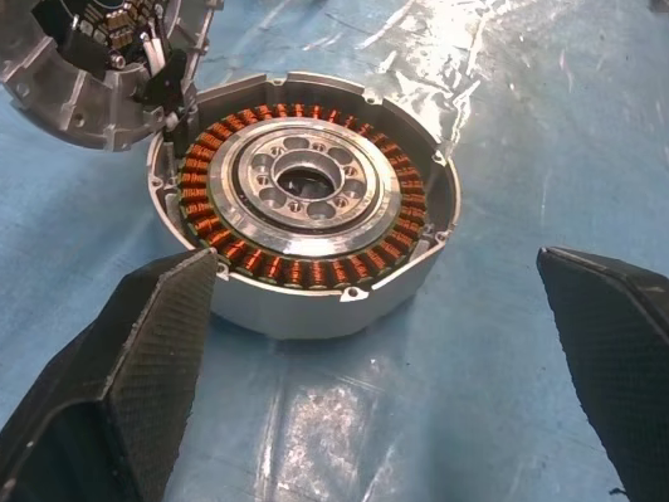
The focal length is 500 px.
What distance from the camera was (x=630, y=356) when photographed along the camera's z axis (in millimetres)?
74

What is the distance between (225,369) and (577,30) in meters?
0.304

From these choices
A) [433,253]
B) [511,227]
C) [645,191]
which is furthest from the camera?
[645,191]

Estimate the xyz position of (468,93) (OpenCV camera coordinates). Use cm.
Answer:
(6.7, -7.8, 24.5)

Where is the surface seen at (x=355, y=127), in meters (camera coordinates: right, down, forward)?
(0.007, -0.043, 0.172)

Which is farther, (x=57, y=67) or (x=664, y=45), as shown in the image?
(x=664, y=45)

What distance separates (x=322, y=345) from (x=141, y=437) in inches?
3.42

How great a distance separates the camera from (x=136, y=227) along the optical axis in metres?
0.164

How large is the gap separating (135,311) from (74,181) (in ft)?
0.402

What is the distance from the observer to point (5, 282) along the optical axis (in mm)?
144

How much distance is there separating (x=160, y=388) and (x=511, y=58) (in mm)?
267

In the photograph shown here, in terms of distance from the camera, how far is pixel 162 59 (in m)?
0.134

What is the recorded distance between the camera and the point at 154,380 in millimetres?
71

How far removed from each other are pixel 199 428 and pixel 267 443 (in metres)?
0.018

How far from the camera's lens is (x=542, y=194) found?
0.679ft

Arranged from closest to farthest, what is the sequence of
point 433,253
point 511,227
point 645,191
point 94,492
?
point 94,492 < point 433,253 < point 511,227 < point 645,191

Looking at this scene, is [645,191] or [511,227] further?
[645,191]

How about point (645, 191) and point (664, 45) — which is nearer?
point (645, 191)

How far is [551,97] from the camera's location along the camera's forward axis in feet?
0.836

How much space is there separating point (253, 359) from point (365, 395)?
0.111ft

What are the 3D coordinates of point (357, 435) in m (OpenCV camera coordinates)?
(0.006, 0.050, 0.136)

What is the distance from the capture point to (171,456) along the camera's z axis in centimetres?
7.7

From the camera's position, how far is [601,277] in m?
0.081
